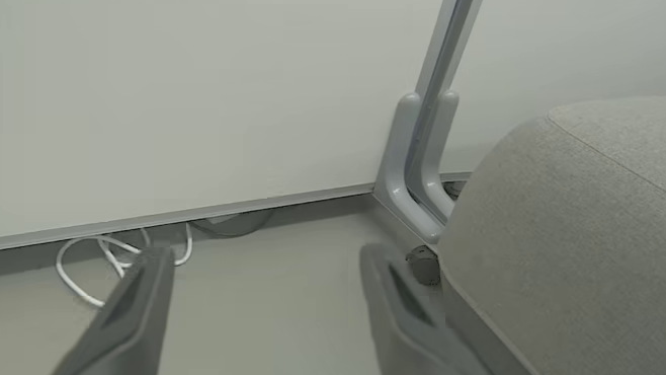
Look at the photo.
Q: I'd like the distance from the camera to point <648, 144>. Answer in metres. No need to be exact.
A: Somewhere near 0.48 m.
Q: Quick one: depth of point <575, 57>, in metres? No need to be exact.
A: The camera is 0.93 m from point <575, 57>.
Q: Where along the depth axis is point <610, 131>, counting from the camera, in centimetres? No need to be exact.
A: It's roughly 51 cm from the lens.
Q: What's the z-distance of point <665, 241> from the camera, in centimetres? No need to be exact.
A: 42 cm from the camera.
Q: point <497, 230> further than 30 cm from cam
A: Yes
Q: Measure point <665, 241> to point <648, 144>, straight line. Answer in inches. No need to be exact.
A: They're about 4 in apart.
